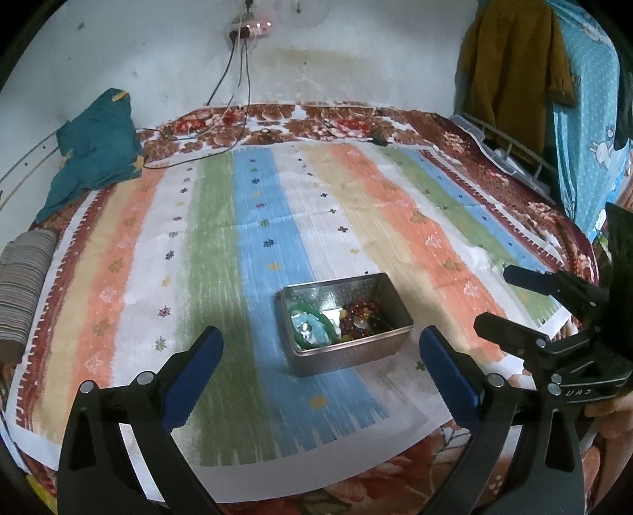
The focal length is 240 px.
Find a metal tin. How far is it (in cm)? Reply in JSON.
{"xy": [328, 296], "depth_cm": 32.4}
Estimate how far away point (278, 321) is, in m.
0.326
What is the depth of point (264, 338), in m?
0.302
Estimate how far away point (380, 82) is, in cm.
93.2
